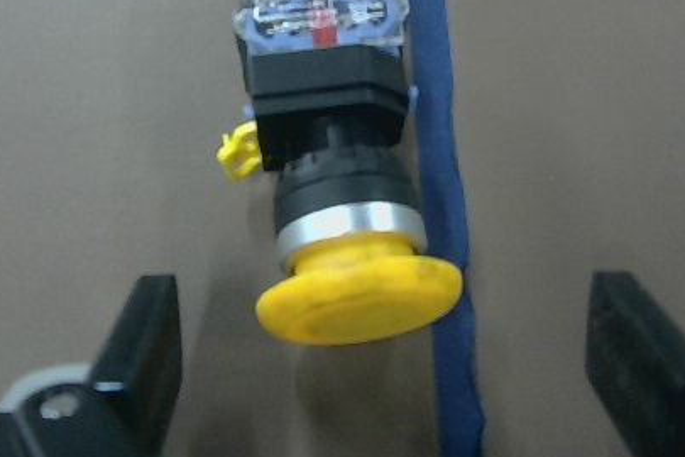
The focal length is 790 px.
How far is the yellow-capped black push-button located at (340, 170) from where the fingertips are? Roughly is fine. Something like 3 centimetres.
